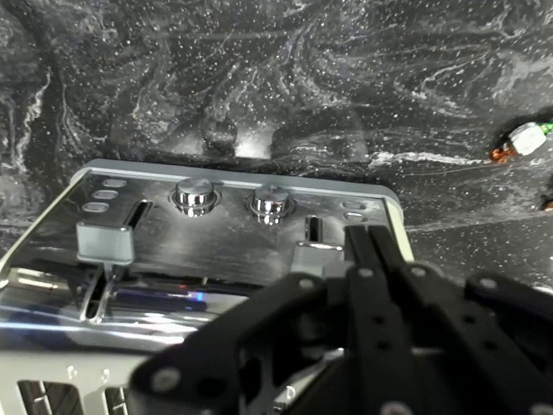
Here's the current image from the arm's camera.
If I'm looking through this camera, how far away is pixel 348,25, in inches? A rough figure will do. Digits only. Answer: 12
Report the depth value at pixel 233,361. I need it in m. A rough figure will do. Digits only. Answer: 0.09
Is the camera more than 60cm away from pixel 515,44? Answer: Nope.
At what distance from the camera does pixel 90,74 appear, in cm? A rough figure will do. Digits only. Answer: 33
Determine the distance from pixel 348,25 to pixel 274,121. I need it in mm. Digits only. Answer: 90
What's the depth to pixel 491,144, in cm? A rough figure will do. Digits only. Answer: 34
